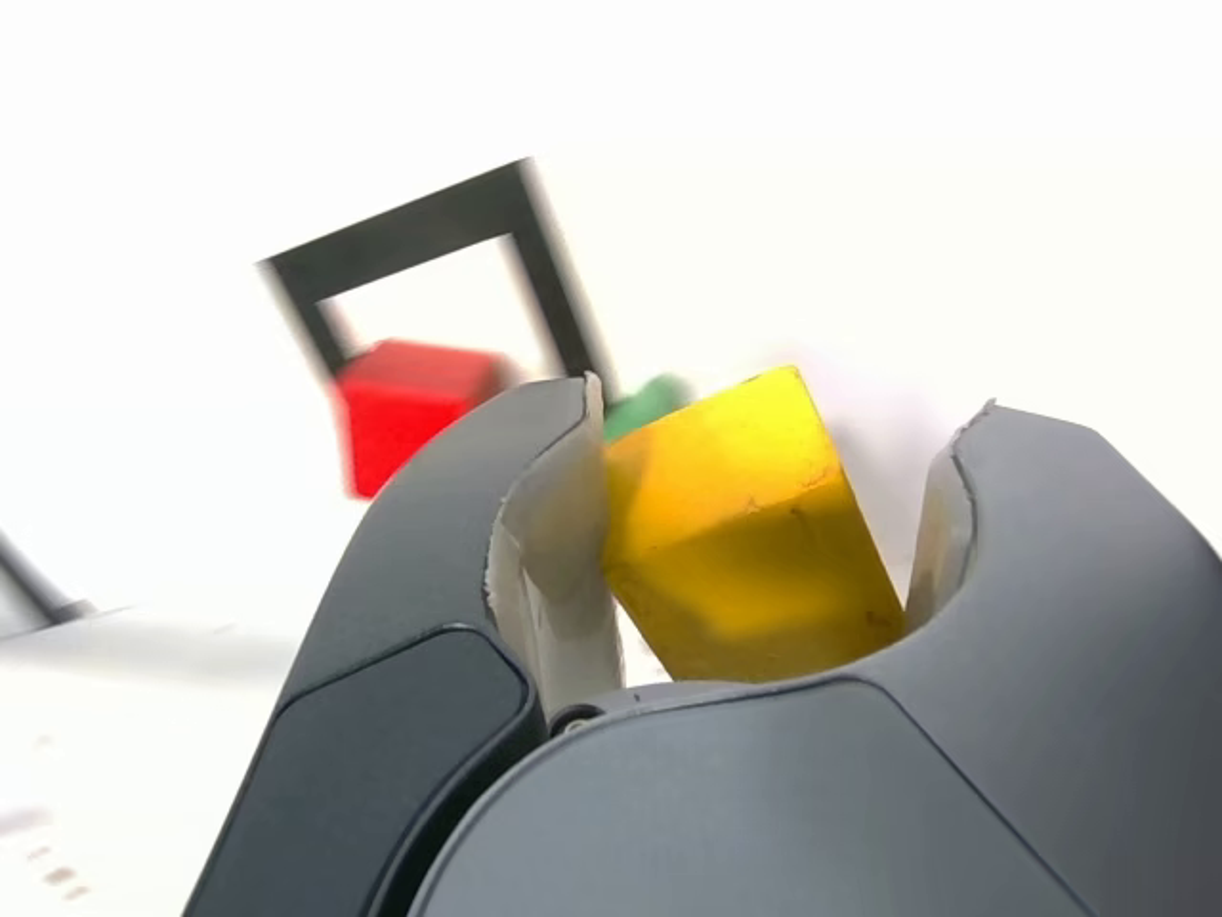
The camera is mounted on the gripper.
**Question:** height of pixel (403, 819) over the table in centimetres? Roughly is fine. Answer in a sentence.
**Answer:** Its height is 19 centimeters.

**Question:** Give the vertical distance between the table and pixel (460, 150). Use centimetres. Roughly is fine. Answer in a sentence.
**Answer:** It's 0 centimeters up.

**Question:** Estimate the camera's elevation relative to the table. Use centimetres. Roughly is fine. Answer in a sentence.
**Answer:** The camera is at 23 centimeters.

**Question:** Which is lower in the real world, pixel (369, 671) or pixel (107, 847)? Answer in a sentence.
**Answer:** Pixel (107, 847) is lower.

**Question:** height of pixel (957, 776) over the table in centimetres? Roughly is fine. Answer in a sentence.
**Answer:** Its height is 19 centimeters.

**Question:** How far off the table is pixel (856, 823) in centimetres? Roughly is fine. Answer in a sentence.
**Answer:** Its height is 19 centimeters.

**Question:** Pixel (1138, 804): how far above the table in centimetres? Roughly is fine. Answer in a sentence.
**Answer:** It's 19 centimeters up.

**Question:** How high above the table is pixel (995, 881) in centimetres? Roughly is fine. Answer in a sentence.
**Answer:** It's 20 centimeters up.

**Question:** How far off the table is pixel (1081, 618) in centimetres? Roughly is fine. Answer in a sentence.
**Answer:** Its height is 17 centimeters.

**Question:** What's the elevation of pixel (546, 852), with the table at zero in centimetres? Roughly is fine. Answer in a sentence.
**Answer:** Its height is 19 centimeters.

